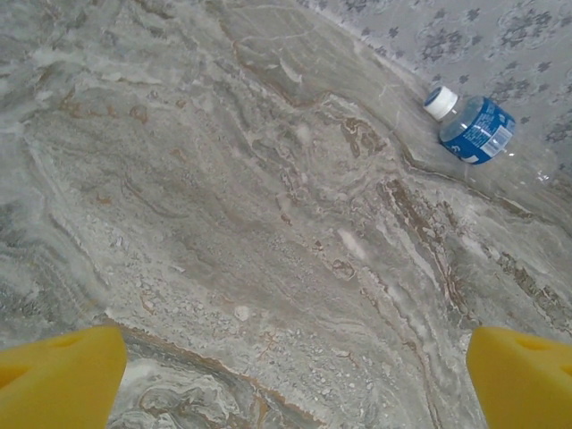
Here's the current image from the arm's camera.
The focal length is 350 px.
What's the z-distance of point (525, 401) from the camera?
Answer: 71 mm
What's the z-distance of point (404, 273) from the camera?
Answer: 317 mm
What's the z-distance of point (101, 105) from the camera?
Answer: 254 mm
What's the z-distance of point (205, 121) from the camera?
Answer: 286 mm
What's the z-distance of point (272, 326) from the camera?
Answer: 250 mm
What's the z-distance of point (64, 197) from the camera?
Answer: 223 mm
